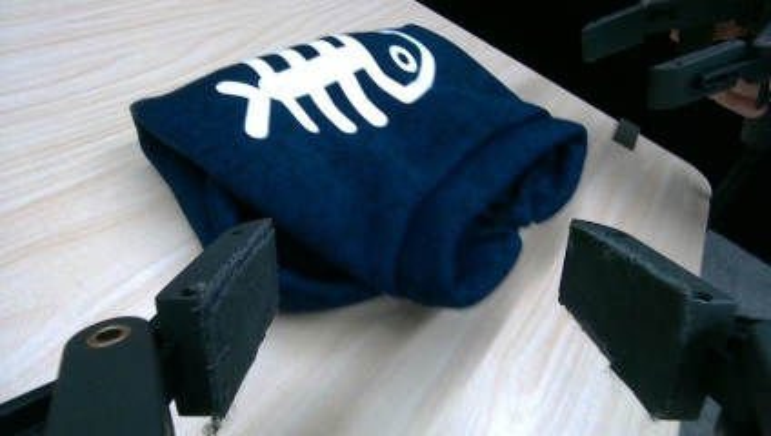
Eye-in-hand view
The estimated length of the garment is 0.220 m.
The depth at the garment is 0.199 m.
